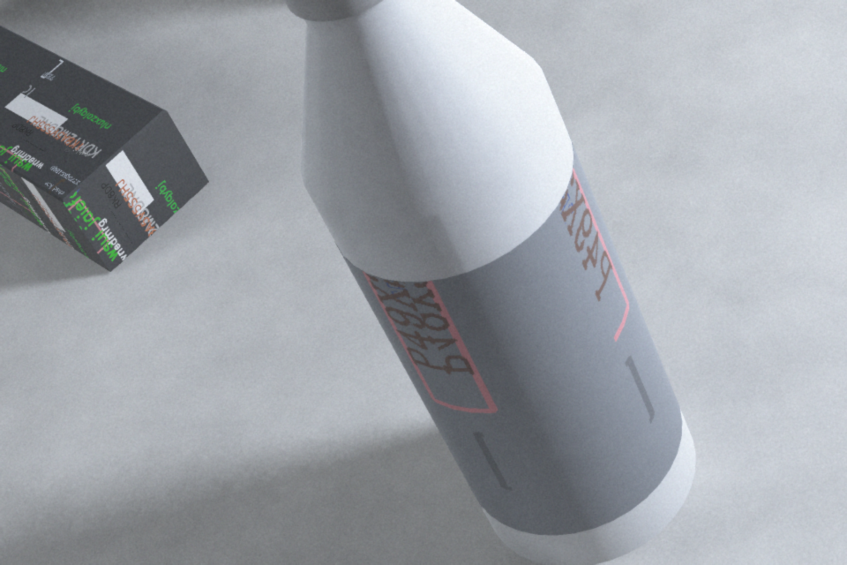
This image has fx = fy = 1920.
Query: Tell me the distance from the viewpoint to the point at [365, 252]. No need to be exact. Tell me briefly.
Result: Roughly 0.44 metres.
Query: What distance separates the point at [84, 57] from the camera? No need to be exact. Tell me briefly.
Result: Close to 0.76 metres.
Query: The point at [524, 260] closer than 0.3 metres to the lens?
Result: no
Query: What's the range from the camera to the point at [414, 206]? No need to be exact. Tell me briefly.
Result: That's 0.42 metres.
